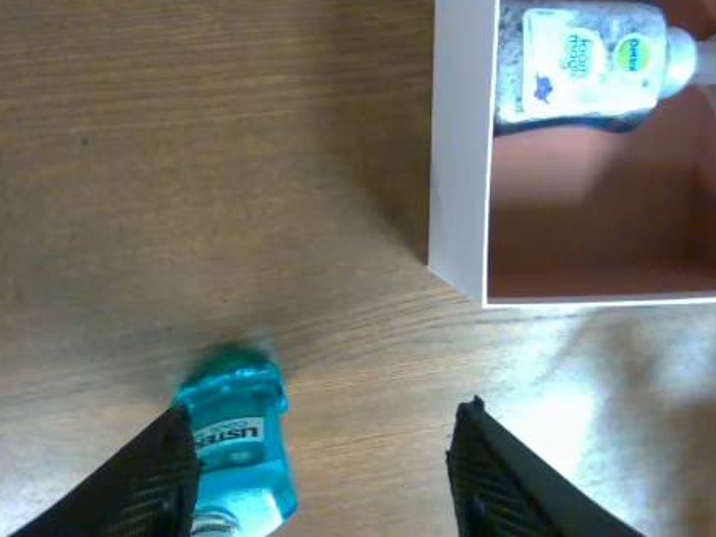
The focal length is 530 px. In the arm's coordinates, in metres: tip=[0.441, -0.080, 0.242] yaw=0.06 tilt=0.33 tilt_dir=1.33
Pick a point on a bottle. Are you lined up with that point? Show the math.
Bottle: pixel (593, 60)
Where the gripper would land: (287, 245)
Offset right in the image: about 0.171 m
Offset up in the image: about 0.112 m
Image right, in the arm's axes = (cos(yaw), sin(yaw)) = (cos(0.06), sin(0.06)) = (0.998, 0.060)
Image up, in the arm's axes = (-sin(yaw), cos(yaw)) = (-0.060, 0.998)
Move = offset right * image right + offset up * image up = 0.171 * (0.998, 0.060) + 0.112 * (-0.060, 0.998) = (0.164, 0.122) m
Target = tip + move = (0.441, -0.080) + (0.164, 0.122) = (0.605, 0.042) m
Distance to move = sqrt(0.164^2 + 0.122^2) = 0.204 m
Lined up (within 0.02 m)? 0.204 >= 0.02, so no
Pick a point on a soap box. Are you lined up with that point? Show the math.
Soap box: pixel (666, 212)
Where the gripper would land: (287, 245)
Offset right in the image: about 0.264 m
Offset up in the image: about 0.023 m
Image right, in the arm's axes = (cos(yaw), sin(yaw)) = (cos(0.06), sin(0.06)) = (0.998, 0.060)
Image up, in the arm's axes = (-sin(yaw), cos(yaw)) = (-0.060, 0.998)
Move = offset right * image right + offset up * image up = 0.264 * (0.998, 0.060) + 0.023 * (-0.060, 0.998) = (0.262, 0.039) m
Target = tip + move = (0.441, -0.080) + (0.262, 0.039) = (0.703, -0.041) m
Distance to move = sqrt(0.262^2 + 0.039^2) = 0.265 m
Lined up (within 0.02 m)? 0.265 >= 0.02, so no
